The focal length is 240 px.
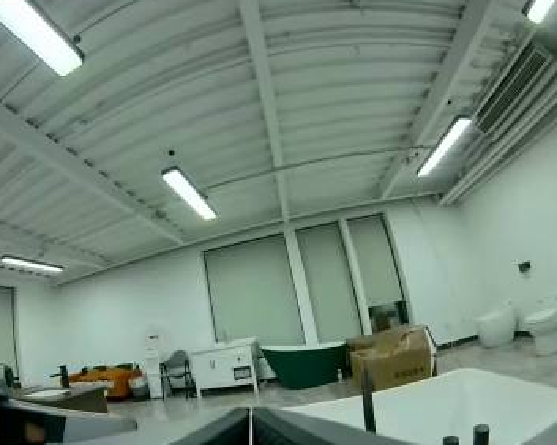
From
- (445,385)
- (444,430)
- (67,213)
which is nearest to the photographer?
(444,430)

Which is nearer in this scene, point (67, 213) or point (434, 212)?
point (67, 213)

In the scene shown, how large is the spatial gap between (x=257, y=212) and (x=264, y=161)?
1.313 metres

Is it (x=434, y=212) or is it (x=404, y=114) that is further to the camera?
(x=434, y=212)

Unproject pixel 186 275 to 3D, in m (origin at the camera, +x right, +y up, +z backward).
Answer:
(-1.691, -0.933, -4.114)

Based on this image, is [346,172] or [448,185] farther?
[448,185]

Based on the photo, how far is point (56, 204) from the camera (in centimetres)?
238.7

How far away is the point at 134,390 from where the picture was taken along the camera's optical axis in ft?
9.319

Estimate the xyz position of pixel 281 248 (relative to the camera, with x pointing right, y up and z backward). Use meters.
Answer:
(0.061, -0.460, -4.281)

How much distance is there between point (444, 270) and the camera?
12.555 feet

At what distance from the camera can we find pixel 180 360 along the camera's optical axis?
337.6 cm

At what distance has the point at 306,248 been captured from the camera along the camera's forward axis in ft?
14.022

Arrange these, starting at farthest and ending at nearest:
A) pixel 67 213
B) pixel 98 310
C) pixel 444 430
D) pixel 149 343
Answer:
1. pixel 98 310
2. pixel 149 343
3. pixel 67 213
4. pixel 444 430

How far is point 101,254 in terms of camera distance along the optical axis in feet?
13.062

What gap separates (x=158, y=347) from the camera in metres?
3.454

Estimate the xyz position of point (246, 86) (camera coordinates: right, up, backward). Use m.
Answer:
(-0.244, 1.189, -2.020)

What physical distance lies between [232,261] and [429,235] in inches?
142.96

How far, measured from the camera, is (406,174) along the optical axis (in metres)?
3.877

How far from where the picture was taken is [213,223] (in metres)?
4.144

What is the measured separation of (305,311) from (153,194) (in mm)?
2955

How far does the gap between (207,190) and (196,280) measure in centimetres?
185.5

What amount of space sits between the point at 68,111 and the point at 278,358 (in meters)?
3.677

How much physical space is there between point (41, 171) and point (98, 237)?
5.983 ft
